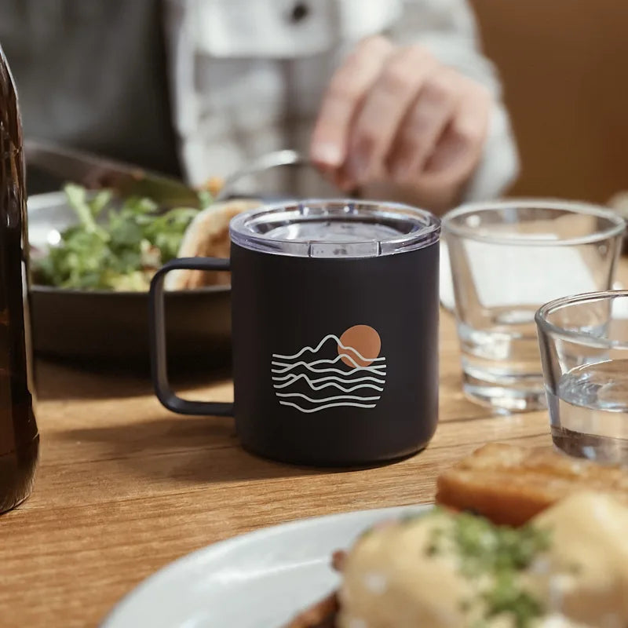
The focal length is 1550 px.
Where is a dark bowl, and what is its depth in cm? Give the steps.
Pixel: (121, 313)
Edge pixels: (33, 285), (229, 357)
Span in pixels = √((229 − 33)² + (357 − 285)²) = 209 px
True span ≈ 10.4 cm
Distance = focal length × true span ÷ span in pixels = 1550 × 10.4 ÷ 209 = 77.1 cm
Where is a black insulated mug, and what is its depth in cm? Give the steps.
Pixel: (326, 331)
Edge pixels: (308, 463), (343, 199)
Span in pixels = √((343 − 308)² + (463 − 199)²) = 266 px
True span ≈ 11.5 cm
Distance = focal length × true span ÷ span in pixels = 1550 × 11.5 ÷ 266 = 67.0 cm
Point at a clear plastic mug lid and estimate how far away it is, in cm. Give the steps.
Pixel: (335, 228)
Edge pixels: (230, 228), (439, 228)
Span in pixels = 439 − 230 = 209 px
True span ≈ 9.3 cm
Distance = focal length × true span ÷ span in pixels = 1550 × 9.3 ÷ 209 = 69.0 cm
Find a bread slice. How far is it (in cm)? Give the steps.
Pixel: (208, 244)
Edge pixels: (180, 289), (235, 198)
Span in pixels = √((235 − 180)² + (289 − 198)²) = 106 px
True span ≈ 5.5 cm
Distance = focal length × true span ÷ span in pixels = 1550 × 5.5 ÷ 106 = 80.4 cm
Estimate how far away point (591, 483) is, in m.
0.553
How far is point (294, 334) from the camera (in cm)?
66.0
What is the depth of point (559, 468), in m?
0.563
